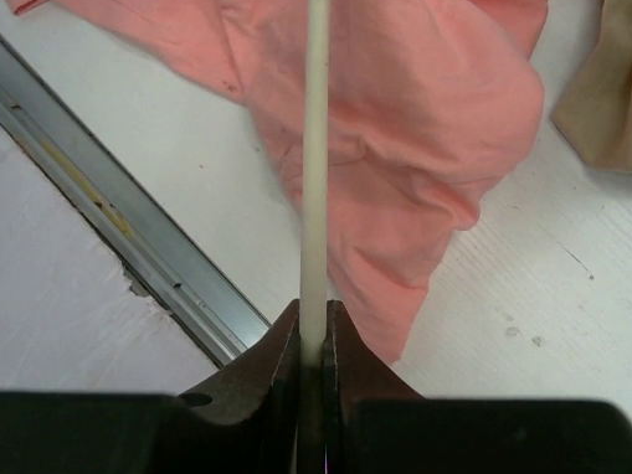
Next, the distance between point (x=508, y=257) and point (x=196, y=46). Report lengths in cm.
23.3 cm
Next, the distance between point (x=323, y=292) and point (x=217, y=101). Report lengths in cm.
23.5 cm
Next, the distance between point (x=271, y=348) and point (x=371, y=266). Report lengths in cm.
15.8 cm
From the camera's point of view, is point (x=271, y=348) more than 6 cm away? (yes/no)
yes
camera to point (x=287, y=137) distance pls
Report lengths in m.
0.275 m
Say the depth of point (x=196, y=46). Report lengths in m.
0.315 m
